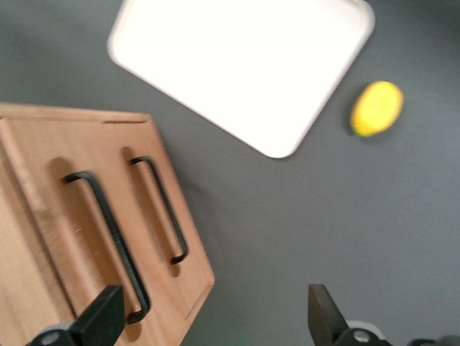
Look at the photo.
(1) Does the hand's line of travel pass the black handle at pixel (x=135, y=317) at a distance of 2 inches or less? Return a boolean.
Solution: false
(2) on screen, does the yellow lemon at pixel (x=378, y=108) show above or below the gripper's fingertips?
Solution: In the image, the yellow lemon at pixel (x=378, y=108) is above the gripper's fingertips.
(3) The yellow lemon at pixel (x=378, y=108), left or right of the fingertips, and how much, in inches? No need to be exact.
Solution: About 9 inches to the right, I think.
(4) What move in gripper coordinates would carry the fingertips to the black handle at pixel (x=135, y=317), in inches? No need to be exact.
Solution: It's 4 inches to the left, 4 inches down and 6 inches forward in the gripper's frame.
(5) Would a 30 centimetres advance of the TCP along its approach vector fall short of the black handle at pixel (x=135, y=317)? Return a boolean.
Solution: false
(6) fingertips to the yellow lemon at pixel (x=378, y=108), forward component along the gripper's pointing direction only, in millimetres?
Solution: That'd be 317 millimetres.
